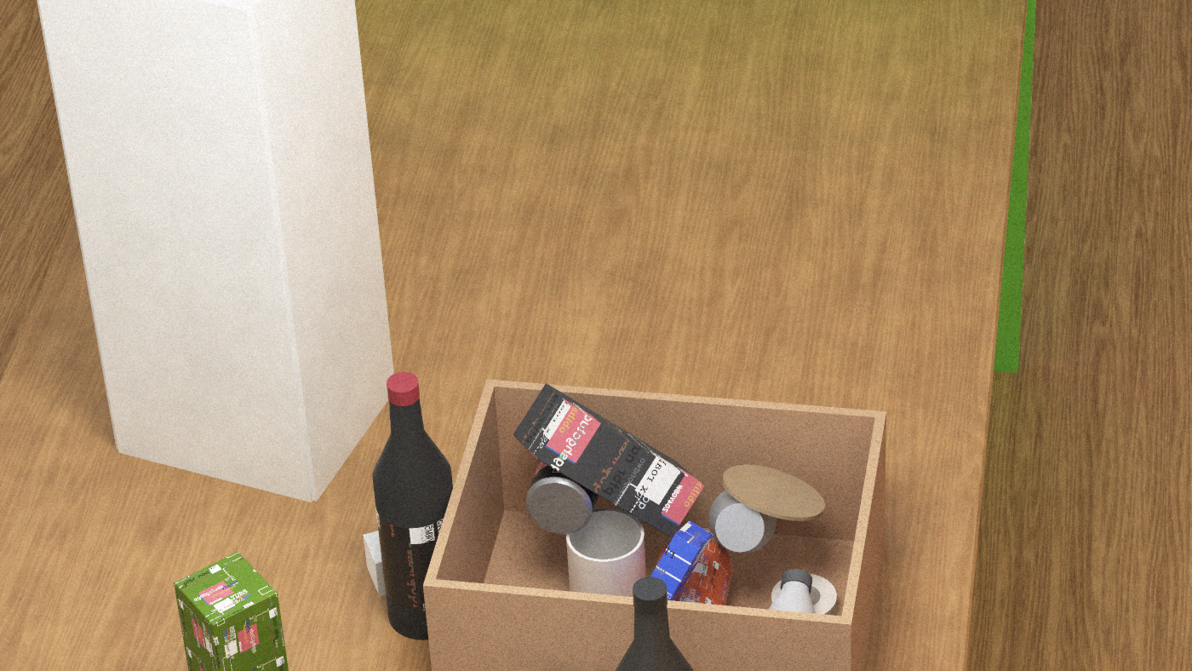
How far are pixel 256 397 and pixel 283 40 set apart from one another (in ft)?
1.386

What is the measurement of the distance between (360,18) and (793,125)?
586 millimetres

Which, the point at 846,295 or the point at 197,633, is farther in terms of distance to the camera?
the point at 846,295

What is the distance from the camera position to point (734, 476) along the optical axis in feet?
10.701

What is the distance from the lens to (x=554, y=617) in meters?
3.117

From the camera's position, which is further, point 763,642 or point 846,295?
point 846,295

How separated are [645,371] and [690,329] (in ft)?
0.278

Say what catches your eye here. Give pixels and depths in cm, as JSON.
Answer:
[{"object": "bottle", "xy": [409, 506], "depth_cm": 319.4}, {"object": "box", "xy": [682, 558], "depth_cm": 313.7}]

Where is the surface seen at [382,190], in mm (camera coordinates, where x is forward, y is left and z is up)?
(3884, 247, 168)

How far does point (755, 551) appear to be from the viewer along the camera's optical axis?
11.092ft

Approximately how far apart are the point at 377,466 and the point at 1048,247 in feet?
5.929

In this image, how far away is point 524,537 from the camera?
3.411 meters

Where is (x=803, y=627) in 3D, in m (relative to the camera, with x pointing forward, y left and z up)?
(3.069, -0.190, -0.267)

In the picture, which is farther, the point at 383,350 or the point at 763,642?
the point at 383,350

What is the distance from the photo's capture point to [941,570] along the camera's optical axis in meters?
3.352

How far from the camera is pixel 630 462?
322.9 centimetres

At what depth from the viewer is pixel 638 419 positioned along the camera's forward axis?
333.3cm

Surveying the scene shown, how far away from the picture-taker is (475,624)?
3141 millimetres
